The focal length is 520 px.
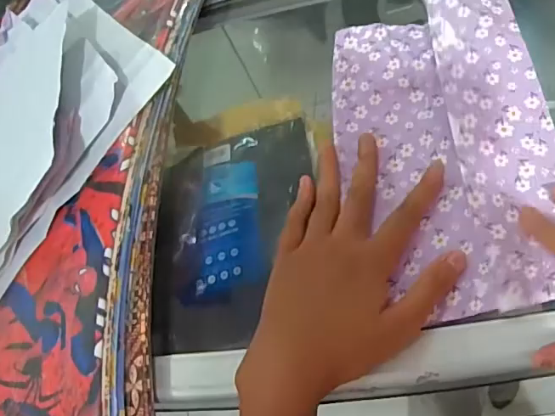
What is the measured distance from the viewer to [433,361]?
0.865 ft

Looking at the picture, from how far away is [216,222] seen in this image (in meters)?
0.532

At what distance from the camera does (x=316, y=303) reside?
0.876 feet

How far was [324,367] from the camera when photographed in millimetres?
255

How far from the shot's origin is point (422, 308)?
10.37 inches

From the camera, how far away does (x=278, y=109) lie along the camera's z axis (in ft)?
2.020

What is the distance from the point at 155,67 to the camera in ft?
1.352

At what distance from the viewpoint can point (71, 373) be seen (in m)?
0.318
